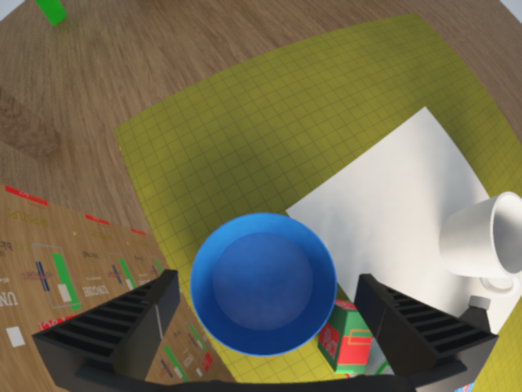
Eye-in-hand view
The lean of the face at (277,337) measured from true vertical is 17 deg.
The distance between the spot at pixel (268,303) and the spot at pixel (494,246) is 29.5cm.
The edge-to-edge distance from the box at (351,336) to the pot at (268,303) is 0.7cm.
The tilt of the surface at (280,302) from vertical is 90 deg.
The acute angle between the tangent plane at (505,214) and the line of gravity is 2 deg.
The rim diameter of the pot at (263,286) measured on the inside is 12.3cm.
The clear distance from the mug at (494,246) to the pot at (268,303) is 15.3cm.
